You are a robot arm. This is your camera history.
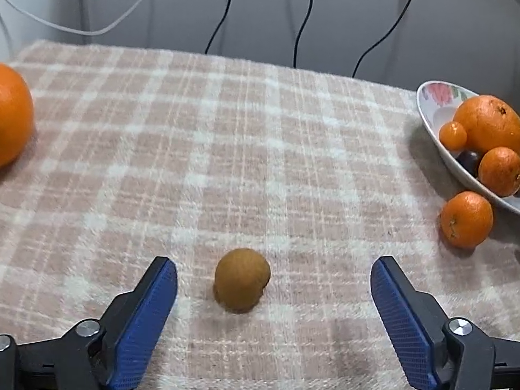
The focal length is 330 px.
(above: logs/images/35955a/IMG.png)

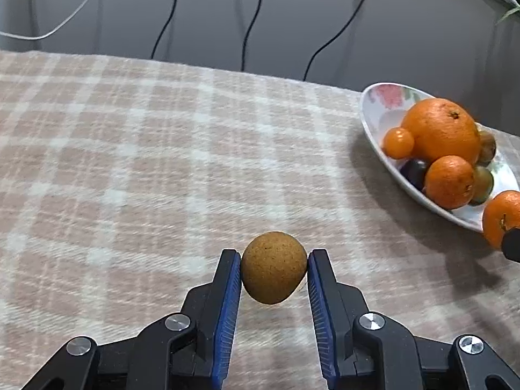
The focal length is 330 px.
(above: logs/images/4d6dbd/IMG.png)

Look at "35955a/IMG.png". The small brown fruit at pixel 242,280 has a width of 2.3 cm.
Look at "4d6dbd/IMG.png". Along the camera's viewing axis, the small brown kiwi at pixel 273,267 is 10.8 cm out.
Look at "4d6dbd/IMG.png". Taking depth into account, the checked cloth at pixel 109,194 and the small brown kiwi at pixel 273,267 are 11.4 cm apart.
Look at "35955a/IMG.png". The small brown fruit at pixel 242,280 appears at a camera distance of 13.5 cm.
